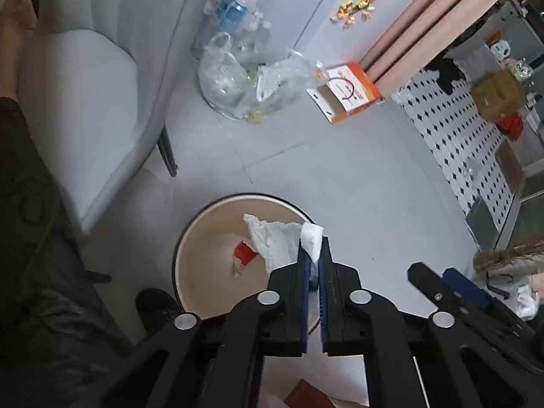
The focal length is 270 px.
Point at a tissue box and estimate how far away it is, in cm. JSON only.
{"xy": [348, 91], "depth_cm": 104.2}
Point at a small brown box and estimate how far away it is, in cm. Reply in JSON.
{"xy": [498, 97], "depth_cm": 179.9}
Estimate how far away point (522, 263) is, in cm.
99.8
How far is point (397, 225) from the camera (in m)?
1.054
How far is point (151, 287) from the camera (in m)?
0.598
